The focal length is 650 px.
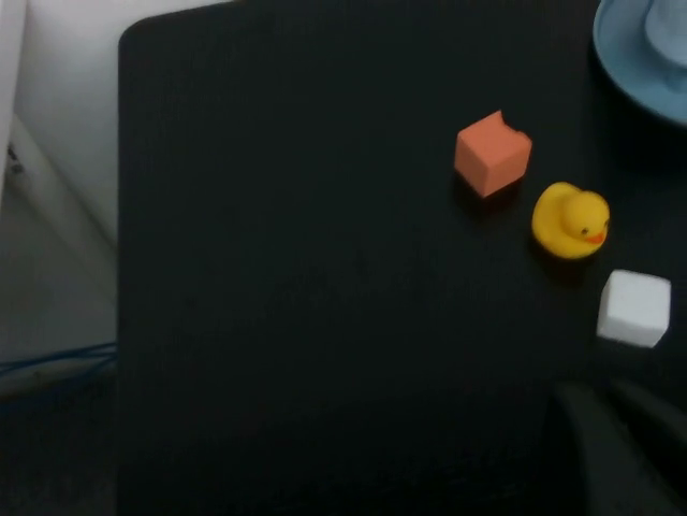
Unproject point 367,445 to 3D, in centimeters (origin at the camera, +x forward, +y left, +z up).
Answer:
(39.6, -1.3, -11.0)

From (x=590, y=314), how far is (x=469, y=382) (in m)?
0.09

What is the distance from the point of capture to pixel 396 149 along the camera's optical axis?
1.703ft

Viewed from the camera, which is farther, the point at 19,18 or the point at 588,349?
the point at 19,18

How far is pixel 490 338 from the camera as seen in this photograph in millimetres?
427

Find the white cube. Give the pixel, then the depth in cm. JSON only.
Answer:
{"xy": [633, 307], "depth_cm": 40.1}

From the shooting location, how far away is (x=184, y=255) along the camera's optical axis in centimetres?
48.2

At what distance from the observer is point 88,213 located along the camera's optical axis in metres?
0.81

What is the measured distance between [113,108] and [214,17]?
0.17 m

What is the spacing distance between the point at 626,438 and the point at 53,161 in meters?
0.80

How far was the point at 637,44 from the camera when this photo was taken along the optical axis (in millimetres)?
546

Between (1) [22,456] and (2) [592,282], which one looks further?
(1) [22,456]

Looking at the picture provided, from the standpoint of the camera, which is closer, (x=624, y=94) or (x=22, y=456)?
(x=624, y=94)

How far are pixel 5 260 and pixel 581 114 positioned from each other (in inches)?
31.01

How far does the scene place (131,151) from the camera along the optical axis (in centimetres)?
54.3

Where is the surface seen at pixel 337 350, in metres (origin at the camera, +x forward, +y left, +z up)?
(0.430, 0.006, -0.057)

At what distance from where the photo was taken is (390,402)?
0.41 meters

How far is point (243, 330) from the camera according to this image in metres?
0.44
